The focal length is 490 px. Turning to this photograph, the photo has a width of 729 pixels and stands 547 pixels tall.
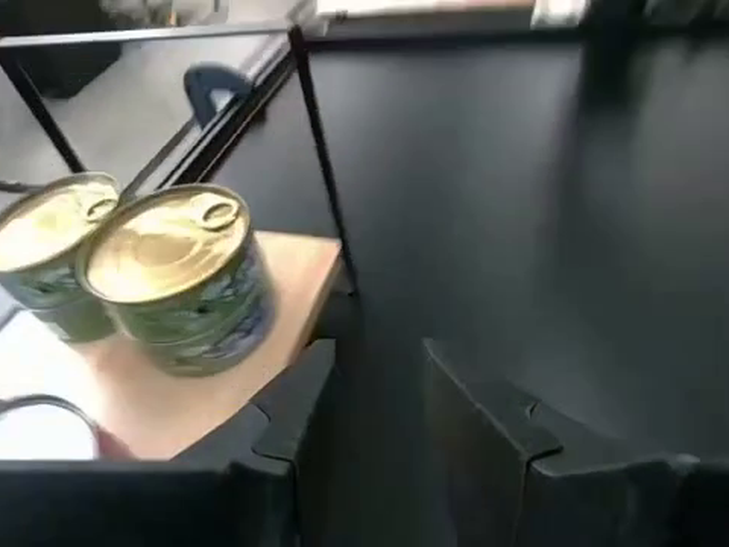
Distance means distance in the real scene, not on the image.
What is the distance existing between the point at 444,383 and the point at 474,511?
2.1cm

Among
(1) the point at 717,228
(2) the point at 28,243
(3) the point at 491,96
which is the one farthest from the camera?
(3) the point at 491,96

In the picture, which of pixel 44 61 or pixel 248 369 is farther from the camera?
pixel 44 61

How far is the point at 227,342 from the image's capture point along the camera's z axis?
0.820ft

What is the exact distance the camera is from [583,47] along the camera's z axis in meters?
0.52

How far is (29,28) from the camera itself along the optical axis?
2.74 meters

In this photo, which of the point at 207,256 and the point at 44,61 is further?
the point at 44,61

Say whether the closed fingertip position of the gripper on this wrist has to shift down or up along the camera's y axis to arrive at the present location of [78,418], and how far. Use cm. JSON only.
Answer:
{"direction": "down", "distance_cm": 3.6}

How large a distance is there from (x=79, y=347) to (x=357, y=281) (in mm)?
183

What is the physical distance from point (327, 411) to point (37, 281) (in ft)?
0.78

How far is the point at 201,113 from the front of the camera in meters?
0.58

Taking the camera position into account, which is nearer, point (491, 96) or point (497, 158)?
point (497, 158)

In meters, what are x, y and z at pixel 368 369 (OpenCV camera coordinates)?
(0.002, 0.059, 0.300)

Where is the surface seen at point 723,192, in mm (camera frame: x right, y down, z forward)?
(248, -56, 351)

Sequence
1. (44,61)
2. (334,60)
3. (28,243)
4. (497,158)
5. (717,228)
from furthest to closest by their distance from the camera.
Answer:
(44,61), (334,60), (497,158), (717,228), (28,243)

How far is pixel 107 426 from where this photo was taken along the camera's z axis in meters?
0.25

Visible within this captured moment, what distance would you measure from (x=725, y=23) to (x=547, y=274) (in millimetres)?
375

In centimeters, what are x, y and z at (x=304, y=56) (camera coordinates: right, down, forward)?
(-2.8, -10.0, 22.7)

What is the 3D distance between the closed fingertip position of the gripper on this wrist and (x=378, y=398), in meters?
0.18

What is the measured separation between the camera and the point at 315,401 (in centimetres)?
7.3

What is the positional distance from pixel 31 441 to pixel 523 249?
298 mm

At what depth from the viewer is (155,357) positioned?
25.3cm

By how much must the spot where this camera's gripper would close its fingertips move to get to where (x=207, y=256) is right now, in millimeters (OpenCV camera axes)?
(-79, -28, 121)

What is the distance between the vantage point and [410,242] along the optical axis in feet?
1.21

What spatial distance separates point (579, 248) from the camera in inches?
13.23

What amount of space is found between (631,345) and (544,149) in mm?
195

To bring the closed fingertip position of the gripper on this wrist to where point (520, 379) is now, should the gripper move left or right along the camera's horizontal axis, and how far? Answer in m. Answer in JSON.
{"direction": "right", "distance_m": 0.083}
